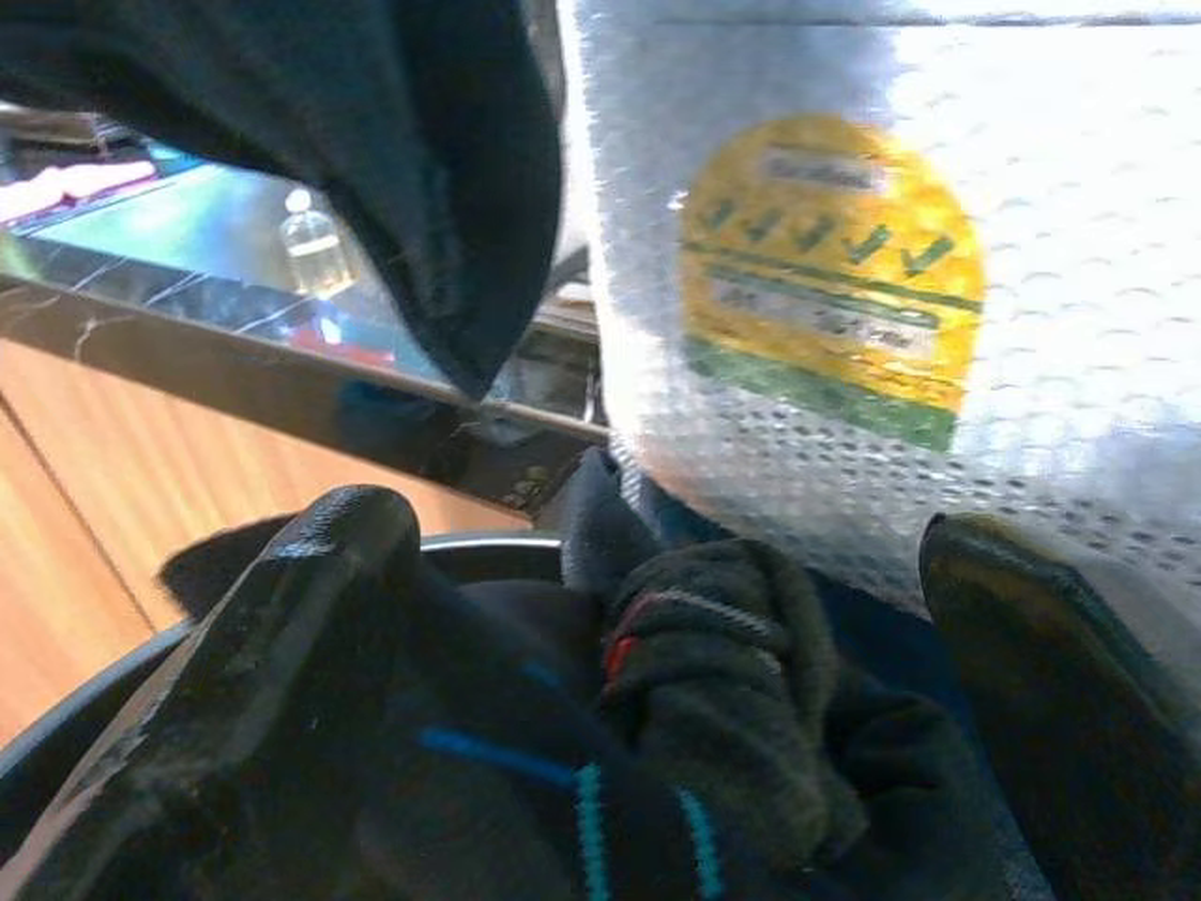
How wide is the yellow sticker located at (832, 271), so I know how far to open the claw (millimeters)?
78 millimeters
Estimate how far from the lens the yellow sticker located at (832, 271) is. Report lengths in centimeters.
18.6 centimeters
